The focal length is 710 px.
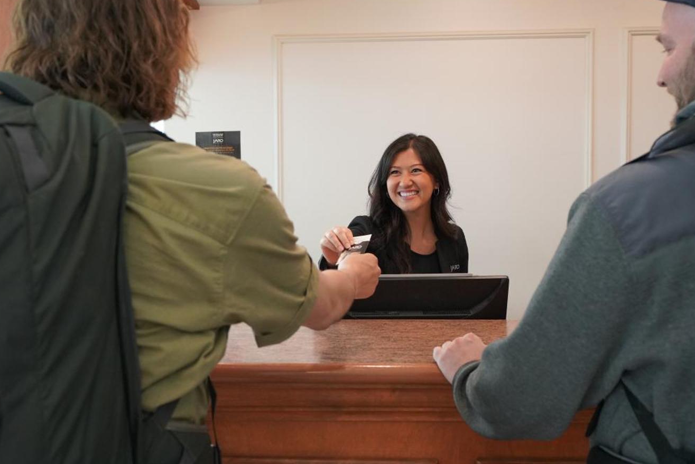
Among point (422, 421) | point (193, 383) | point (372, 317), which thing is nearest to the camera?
point (193, 383)

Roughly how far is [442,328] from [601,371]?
88 centimetres

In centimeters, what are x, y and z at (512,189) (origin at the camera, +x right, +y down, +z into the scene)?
(103, -27, 462)

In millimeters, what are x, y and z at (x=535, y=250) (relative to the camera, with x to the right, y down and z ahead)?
(1178, 116, 4628)

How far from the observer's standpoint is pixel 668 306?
87 cm

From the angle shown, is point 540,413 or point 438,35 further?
point 438,35

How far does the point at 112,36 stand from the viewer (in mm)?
901

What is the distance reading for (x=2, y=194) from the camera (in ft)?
2.27

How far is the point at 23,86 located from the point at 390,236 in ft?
8.26

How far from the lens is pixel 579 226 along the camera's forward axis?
2.93 feet

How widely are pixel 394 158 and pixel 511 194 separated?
1.55 metres

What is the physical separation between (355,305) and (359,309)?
0.05ft

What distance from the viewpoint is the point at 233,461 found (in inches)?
54.3

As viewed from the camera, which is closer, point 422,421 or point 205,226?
point 205,226

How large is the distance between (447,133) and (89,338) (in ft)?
13.1

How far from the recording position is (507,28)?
458 cm

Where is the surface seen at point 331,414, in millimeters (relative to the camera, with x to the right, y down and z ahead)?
(-33, 351, 1376)

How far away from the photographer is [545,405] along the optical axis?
960 mm

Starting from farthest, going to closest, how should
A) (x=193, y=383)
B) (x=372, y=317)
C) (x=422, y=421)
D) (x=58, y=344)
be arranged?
(x=372, y=317), (x=422, y=421), (x=193, y=383), (x=58, y=344)

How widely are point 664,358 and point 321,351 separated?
76cm

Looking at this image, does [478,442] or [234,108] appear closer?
[478,442]

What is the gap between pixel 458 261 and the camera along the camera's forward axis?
3.24 m

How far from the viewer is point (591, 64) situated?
15.0ft
